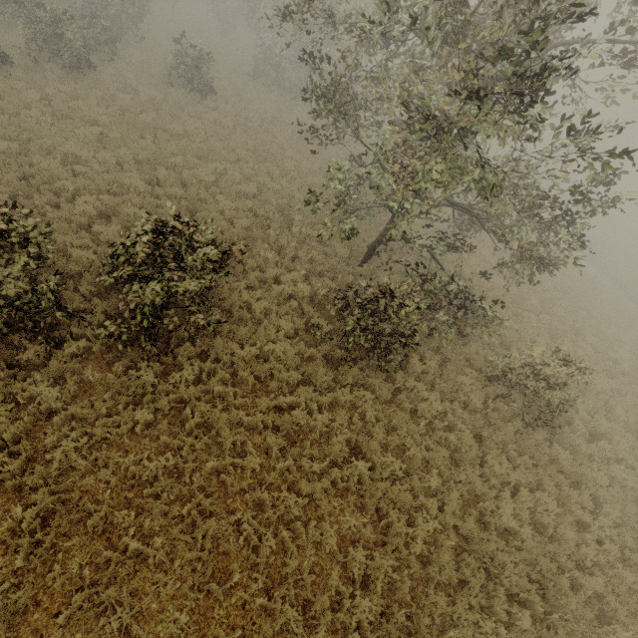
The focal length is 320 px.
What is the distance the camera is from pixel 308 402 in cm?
792

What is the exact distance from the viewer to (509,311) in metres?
14.9

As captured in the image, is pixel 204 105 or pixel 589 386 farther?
pixel 204 105

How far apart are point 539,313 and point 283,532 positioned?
638 inches

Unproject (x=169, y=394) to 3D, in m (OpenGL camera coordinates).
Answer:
(-3.31, -1.67, -7.09)

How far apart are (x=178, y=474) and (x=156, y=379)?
1.90 meters

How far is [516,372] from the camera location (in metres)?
10.3

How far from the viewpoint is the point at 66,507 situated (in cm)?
525

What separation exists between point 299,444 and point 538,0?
8749mm

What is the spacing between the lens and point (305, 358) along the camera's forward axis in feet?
29.8

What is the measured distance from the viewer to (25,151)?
10375 millimetres

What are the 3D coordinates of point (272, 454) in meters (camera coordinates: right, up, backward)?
(-1.01, -2.95, -6.96)

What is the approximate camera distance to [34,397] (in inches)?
238

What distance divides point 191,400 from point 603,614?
10330 mm

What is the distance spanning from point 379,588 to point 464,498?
3.28 m

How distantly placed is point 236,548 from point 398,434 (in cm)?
469

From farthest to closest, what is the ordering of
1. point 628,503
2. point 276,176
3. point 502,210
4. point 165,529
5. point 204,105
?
1. point 204,105
2. point 276,176
3. point 628,503
4. point 502,210
5. point 165,529

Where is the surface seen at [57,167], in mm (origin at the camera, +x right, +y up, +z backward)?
(-8017, 4627, -9773)

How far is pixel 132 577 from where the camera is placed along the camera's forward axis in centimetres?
498

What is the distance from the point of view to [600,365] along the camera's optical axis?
576 inches

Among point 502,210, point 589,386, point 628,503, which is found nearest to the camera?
point 502,210

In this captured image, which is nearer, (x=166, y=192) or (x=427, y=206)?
(x=427, y=206)

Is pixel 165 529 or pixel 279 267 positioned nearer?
pixel 165 529
